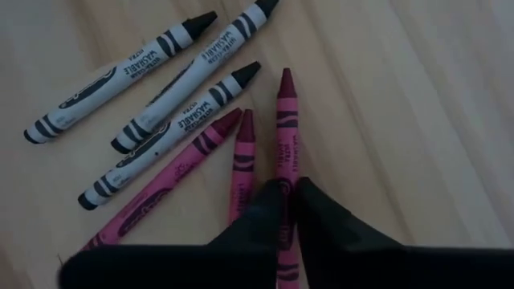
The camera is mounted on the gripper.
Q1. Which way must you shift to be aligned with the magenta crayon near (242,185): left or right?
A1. left

